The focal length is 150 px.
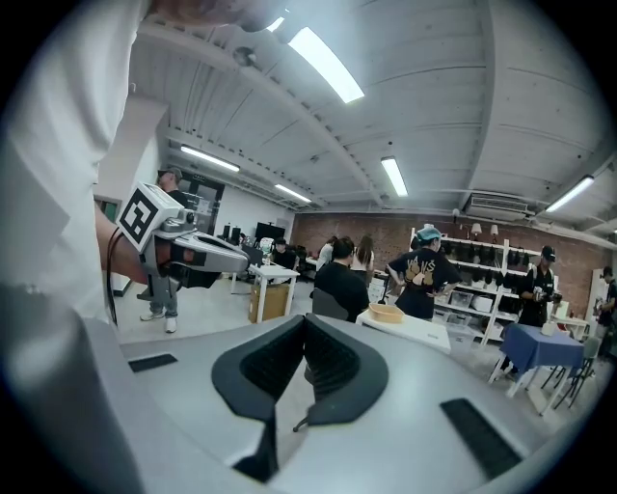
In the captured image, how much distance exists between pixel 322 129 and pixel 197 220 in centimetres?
441.8

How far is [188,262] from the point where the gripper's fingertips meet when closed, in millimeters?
166

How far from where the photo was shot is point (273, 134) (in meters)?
2.118

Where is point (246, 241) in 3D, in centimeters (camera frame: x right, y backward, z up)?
(-135.5, -297.6, 7.2)

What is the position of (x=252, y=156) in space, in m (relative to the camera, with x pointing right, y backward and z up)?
(-1.316, -2.916, 2.019)

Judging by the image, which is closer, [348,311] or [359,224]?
[348,311]

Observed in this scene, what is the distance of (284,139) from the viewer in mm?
2226

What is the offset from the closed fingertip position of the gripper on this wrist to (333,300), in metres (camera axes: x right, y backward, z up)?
(0.222, -1.177, -0.457)

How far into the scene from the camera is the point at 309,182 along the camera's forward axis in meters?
3.943

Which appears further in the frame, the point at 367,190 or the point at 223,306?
the point at 367,190

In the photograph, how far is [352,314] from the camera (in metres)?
1.235

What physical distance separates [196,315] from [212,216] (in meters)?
3.602

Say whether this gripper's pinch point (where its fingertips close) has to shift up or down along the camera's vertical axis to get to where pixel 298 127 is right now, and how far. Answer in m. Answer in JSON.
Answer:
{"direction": "up", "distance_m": 1.868}

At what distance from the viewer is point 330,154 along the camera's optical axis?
2.497 metres

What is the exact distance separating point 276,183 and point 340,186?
1733 millimetres

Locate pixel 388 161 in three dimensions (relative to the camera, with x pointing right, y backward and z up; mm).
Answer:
(1091, -1729, 1162)

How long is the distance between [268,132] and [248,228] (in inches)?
138.72

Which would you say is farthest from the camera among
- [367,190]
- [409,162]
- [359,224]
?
[359,224]

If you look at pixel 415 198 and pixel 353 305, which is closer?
pixel 353 305

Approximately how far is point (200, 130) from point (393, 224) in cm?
504.6

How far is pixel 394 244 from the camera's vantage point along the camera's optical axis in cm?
364.9

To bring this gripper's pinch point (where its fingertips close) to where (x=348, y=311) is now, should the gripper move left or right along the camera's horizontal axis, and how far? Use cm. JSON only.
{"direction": "right", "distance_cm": 35.9}

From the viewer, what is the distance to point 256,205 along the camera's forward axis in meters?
5.090

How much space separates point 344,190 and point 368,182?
962 millimetres

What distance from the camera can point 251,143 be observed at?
2.404 metres

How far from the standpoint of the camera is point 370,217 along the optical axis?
4.195 meters

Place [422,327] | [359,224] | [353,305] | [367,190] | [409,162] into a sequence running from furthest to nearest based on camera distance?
[359,224], [367,190], [409,162], [353,305], [422,327]
